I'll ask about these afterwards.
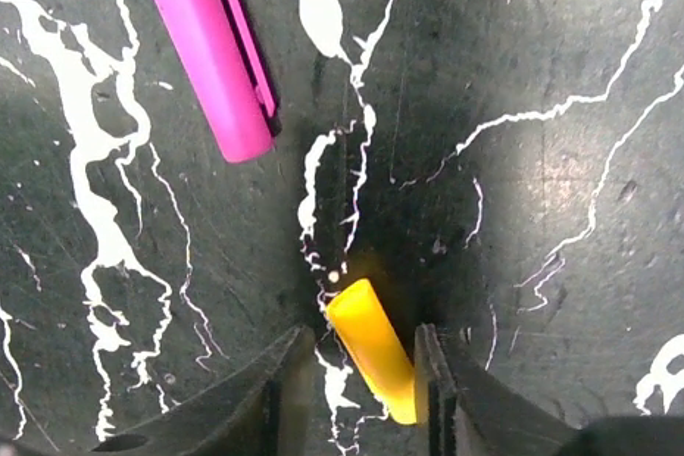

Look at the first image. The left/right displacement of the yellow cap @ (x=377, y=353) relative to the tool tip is 0.4 centimeters right.
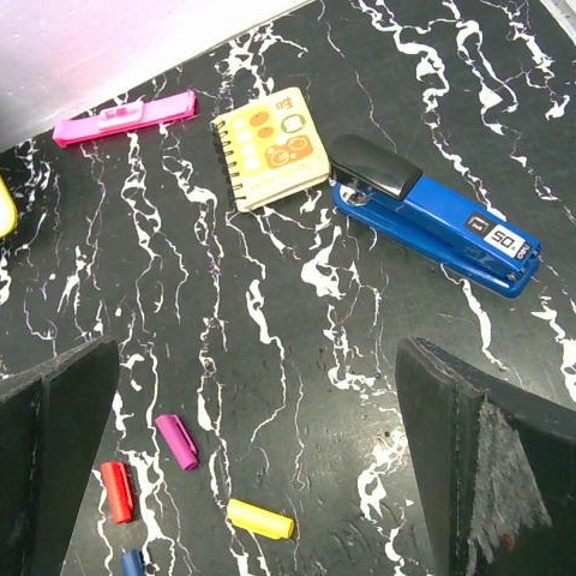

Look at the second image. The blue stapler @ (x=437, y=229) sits 18.8 centimeters from the gripper's fingertips.
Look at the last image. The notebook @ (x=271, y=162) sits 26.7 centimeters from the gripper's fingertips.
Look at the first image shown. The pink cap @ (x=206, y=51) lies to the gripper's left.
